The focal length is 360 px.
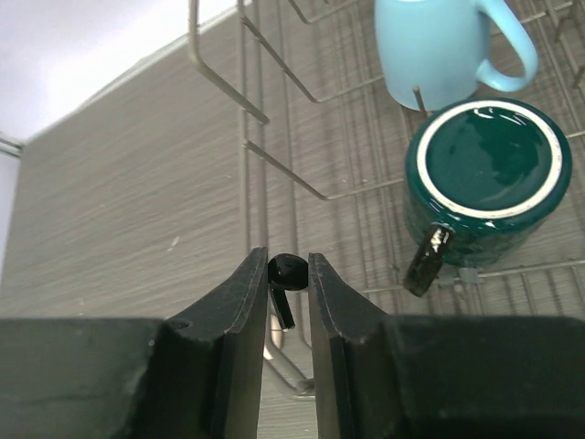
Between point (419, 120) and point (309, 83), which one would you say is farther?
point (309, 83)

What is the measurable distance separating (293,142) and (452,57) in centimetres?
20.0

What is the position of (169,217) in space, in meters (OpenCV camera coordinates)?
(-0.164, -0.002, 0.471)

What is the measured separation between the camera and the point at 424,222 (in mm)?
209

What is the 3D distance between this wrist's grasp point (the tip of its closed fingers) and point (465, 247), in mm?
116

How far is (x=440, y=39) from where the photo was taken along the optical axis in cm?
23.1

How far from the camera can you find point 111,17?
550 mm

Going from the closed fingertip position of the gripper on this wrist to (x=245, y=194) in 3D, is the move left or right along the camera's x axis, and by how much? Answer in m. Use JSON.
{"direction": "left", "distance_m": 0.027}

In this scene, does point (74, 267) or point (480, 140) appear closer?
point (480, 140)

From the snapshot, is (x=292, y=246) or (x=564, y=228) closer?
(x=564, y=228)

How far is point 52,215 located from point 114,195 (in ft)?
0.52

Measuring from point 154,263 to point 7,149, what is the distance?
563mm

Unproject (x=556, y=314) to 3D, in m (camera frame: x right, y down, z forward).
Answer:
(0.189, 0.068, 0.255)

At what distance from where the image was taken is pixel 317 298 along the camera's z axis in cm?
9.6

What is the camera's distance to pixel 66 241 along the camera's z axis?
1.858 ft

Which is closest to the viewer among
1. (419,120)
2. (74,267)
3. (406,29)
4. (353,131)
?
(406,29)

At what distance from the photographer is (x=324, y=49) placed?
42.4cm

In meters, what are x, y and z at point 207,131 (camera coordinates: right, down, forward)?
(-0.116, -0.118, 0.481)

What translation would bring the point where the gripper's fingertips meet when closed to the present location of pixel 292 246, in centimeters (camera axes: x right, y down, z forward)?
(0.2, 1.0, 21.7)

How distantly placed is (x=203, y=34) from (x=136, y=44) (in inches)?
5.42

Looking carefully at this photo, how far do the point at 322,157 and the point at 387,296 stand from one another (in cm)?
16.0

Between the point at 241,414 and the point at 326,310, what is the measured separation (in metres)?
0.03

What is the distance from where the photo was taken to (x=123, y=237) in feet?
1.65

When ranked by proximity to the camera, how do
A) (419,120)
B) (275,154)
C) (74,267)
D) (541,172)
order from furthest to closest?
(74,267) → (275,154) → (419,120) → (541,172)

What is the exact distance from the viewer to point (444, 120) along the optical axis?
20.2cm

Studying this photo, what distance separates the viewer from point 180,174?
484 mm

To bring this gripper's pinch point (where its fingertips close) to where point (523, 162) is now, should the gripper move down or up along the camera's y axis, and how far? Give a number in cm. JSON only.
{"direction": "up", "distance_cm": 4.7}
